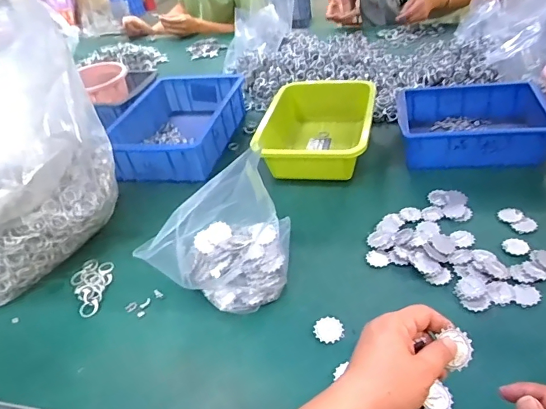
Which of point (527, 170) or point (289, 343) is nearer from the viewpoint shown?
point (289, 343)

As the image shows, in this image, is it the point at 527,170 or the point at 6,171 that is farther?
the point at 527,170

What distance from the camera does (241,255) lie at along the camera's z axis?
1.887 ft

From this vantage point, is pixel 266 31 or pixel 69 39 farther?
pixel 69 39

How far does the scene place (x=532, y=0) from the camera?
929mm

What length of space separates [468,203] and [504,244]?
9.0 cm

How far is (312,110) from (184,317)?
53.5 centimetres

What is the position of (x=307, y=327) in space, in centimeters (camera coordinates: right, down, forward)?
(4.1, 14.7, 52.7)

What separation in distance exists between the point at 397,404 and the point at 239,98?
74.6 centimetres

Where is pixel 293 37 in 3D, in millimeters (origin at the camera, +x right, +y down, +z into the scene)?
(53, -426, 1126)

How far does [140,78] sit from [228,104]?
1.068 feet

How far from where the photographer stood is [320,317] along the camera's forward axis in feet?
1.752

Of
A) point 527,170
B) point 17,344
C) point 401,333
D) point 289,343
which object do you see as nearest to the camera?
point 401,333

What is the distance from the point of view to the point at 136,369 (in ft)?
1.757

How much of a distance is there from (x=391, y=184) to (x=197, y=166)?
13.14 inches

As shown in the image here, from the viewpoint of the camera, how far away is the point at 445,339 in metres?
0.358

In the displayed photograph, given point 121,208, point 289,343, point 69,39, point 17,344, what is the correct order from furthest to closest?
point 69,39
point 121,208
point 17,344
point 289,343

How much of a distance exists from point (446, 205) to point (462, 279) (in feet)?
0.485

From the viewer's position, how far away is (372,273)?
57.9 centimetres

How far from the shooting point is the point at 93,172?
660 mm

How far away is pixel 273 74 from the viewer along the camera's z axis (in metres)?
1.010

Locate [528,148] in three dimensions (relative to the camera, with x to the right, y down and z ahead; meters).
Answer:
(0.405, -0.088, 0.675)

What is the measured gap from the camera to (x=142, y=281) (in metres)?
0.630
